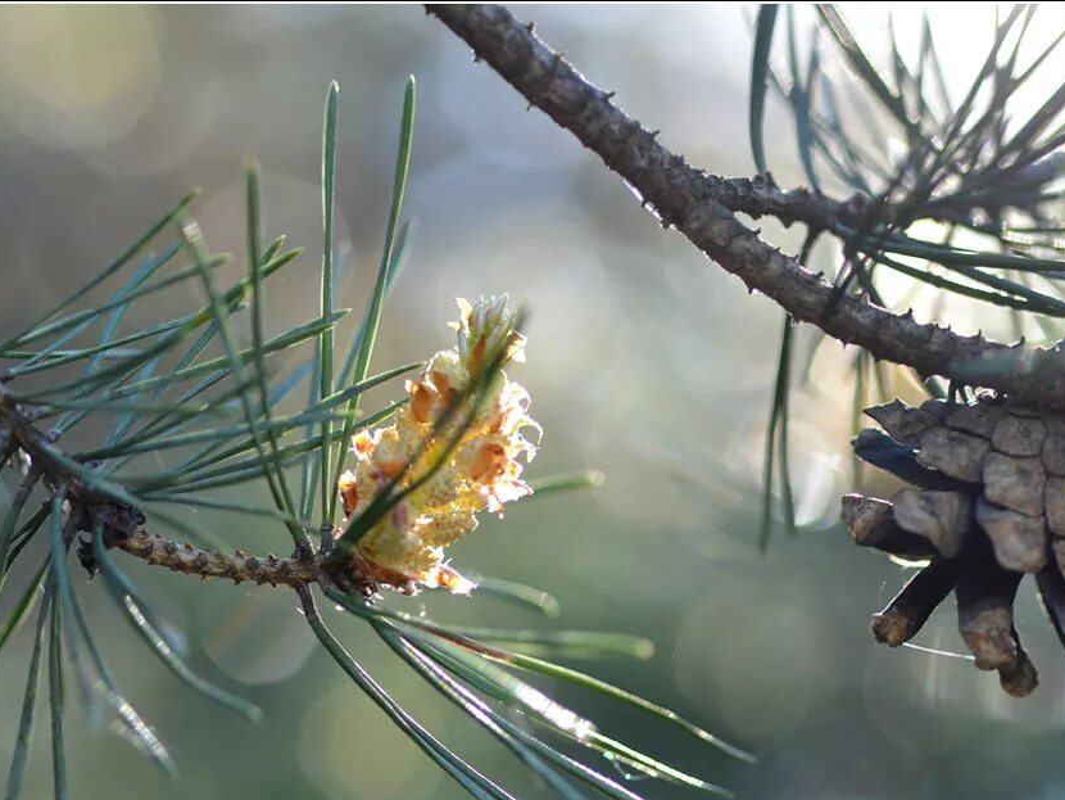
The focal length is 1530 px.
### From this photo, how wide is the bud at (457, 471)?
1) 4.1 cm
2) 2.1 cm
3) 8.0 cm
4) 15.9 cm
2

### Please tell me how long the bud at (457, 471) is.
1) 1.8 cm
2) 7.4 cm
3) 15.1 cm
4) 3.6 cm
4

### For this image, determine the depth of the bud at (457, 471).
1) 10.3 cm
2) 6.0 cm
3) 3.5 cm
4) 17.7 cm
4

